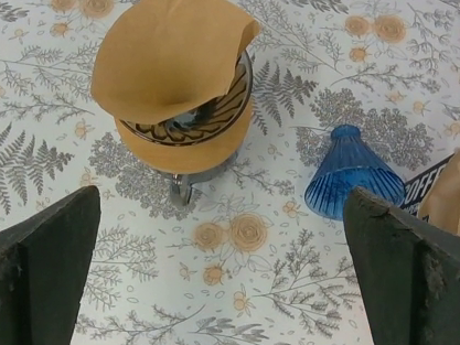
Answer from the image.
To be level with the brown paper coffee filter at (168,54), the gripper must still advance 195 mm.
For alignment with the brown paper coffee filter at (168,54), the direction of travel is left.
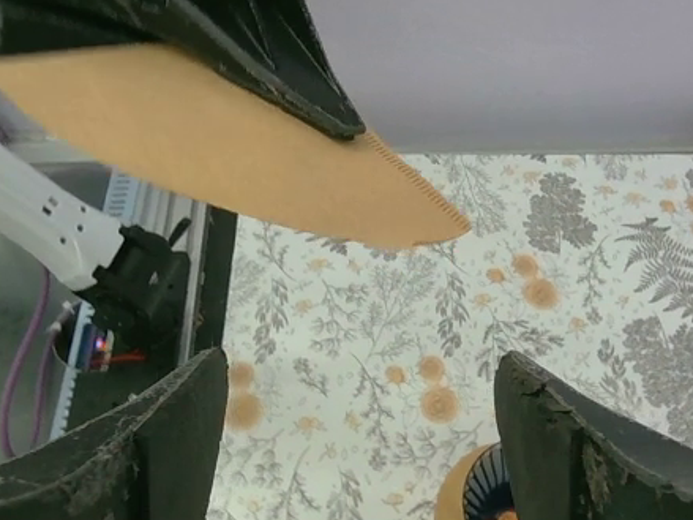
To be level with the brown paper coffee filter at (147,109), the gripper must still advance 78 mm.
For alignment with the brown paper coffee filter at (147,109), the direction of travel is left.
